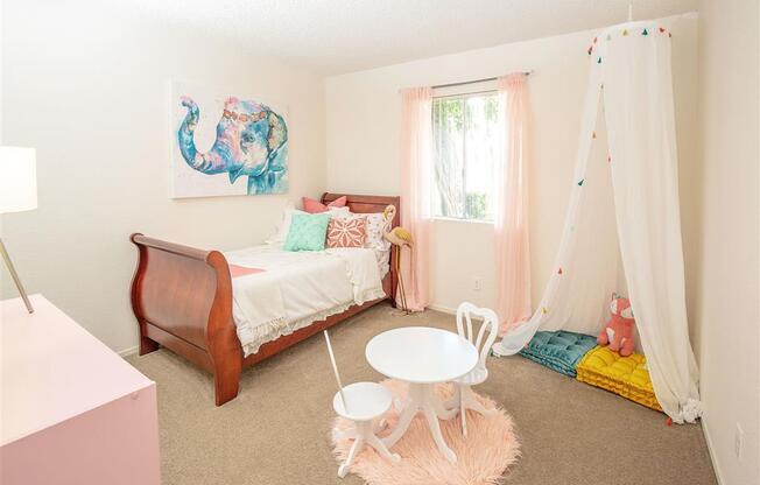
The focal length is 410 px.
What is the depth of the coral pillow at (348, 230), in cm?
382.6
